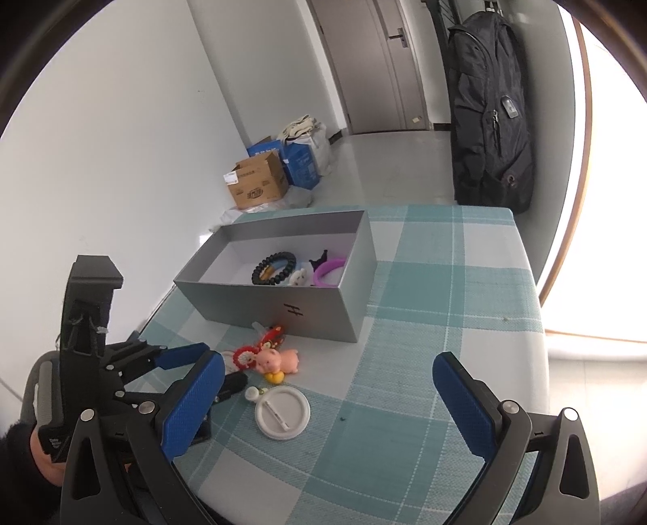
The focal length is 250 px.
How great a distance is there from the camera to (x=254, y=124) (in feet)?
4.302

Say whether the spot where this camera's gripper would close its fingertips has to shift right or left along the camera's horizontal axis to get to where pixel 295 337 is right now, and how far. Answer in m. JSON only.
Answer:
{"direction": "left", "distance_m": 0.031}

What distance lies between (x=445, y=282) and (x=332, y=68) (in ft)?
8.575

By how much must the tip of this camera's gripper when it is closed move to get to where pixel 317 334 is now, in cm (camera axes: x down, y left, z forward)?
(0.8, 1.1, 7.1)

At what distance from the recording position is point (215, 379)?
90 mm

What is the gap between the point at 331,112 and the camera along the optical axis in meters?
2.095

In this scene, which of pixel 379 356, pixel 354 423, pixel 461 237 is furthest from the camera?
pixel 461 237

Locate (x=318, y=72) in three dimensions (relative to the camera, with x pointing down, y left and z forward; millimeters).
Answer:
(-2011, 105, 1775)

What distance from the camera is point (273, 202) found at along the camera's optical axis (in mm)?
1178

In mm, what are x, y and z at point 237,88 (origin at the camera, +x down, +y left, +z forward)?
(-1168, 561, 1098)

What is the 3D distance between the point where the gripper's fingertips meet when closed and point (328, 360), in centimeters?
6.5

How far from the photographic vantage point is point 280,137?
1.375m

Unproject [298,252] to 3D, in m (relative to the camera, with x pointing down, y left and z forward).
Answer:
(-0.032, 0.035, 0.273)

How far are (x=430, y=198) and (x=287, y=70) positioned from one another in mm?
1529

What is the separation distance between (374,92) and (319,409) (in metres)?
2.609

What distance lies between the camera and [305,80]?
1.642 m

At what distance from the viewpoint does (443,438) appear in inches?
4.79

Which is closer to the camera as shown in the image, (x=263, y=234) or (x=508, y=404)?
(x=508, y=404)

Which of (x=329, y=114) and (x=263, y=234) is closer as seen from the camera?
(x=263, y=234)

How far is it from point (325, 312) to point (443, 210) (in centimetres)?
21.9

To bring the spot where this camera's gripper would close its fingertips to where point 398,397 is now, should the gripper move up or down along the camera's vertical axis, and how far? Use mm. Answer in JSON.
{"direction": "down", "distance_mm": 43}

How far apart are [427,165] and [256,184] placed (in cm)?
104.9

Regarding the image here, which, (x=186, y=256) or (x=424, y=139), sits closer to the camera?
(x=186, y=256)

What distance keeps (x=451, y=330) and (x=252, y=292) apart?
0.512 feet

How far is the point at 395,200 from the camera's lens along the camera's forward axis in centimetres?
115.1

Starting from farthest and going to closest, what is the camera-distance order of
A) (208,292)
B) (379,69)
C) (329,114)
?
(329,114)
(379,69)
(208,292)

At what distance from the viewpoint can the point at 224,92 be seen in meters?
1.031
